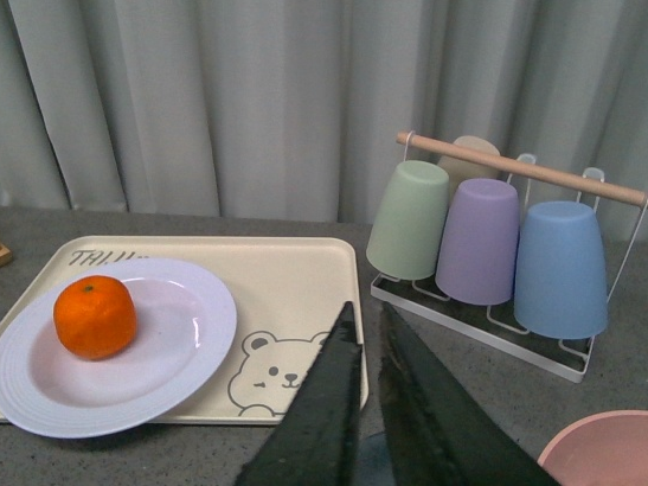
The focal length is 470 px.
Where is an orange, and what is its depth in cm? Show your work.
Position in the image: (94, 311)
Endpoints: (82, 279), (107, 356)
Apparent size = √((107 - 82)² + (356 - 279)²) = 81 px
Real size ≈ 7.6 cm
Distance from the camera = focal length × real size / apparent size = 470 × 7.6 / 81 = 44.1 cm
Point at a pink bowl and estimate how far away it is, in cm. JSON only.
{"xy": [615, 447], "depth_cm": 30.7}
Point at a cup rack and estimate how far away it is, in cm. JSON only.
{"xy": [494, 326], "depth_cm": 48.8}
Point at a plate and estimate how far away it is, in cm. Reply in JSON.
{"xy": [53, 394], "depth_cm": 39.8}
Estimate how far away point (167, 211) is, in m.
0.702
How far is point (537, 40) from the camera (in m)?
0.584
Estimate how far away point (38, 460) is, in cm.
37.4
